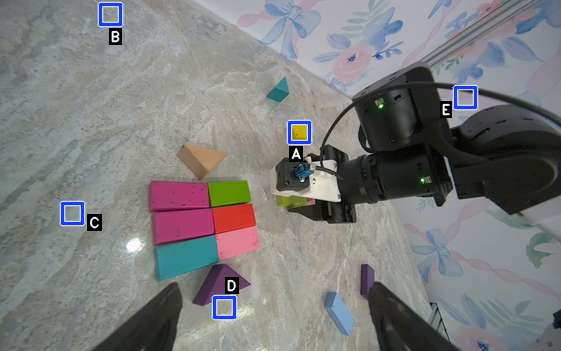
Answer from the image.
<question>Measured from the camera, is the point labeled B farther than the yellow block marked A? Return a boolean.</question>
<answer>False</answer>
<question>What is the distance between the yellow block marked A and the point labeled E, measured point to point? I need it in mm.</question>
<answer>591</answer>
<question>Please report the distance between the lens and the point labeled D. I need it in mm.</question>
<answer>227</answer>
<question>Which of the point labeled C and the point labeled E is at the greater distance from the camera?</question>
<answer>point labeled E</answer>
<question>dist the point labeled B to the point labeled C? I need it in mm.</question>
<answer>235</answer>
